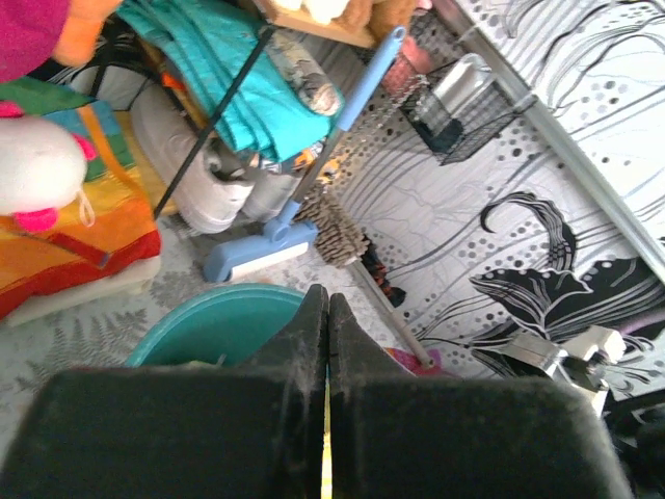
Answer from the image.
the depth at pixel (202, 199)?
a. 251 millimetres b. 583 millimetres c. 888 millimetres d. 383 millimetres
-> b. 583 millimetres
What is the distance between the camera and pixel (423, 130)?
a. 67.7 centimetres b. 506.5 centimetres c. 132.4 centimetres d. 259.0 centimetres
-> a. 67.7 centimetres
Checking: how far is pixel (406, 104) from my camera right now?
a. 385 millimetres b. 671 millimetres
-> b. 671 millimetres
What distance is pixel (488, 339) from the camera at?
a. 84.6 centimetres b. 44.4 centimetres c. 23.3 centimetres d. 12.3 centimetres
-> a. 84.6 centimetres
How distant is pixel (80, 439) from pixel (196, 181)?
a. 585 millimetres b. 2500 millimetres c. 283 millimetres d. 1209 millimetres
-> a. 585 millimetres
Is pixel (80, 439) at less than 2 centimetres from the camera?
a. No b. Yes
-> a. No
